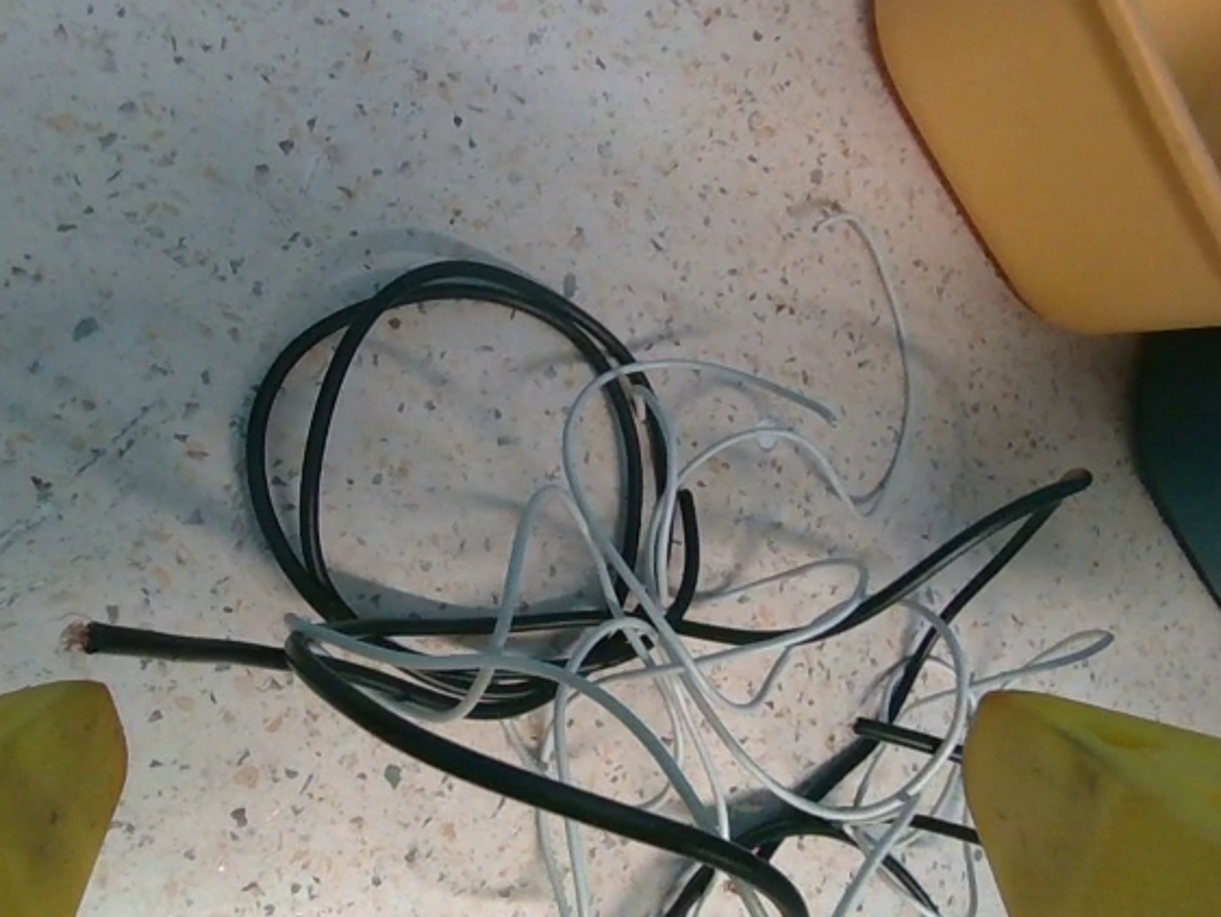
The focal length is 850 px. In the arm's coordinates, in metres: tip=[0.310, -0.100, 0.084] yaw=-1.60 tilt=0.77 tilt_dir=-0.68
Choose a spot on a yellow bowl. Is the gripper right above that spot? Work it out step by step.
Yellow bowl: pixel (1052, 31)
Going straight down, the gripper lands at: (380, 663)
Offset right in the image ≈ 0.141 m
Offset up in the image ≈ 0.133 m
Image right, in the arm's axes = (cos(yaw), sin(yaw)) = (cos(-1.60), sin(-1.60)) = (-0.029, -1.000)
Image up, in the arm's axes = (-sin(yaw), cos(yaw)) = (1.000, -0.029)
Move = offset right × image right + offset up × image up = 0.141 × (-0.029, -1.000) + 0.133 × (1.000, -0.029) = (0.129, -0.145) m
New position = tip + move = (0.310, -0.100) + (0.129, -0.145) = (0.439, -0.245) m
Distance to move = √(0.129² + (-0.145)²) = 0.194 m
Lined up (within 0.02 m)? 0.194 ≥ 0.02, so no
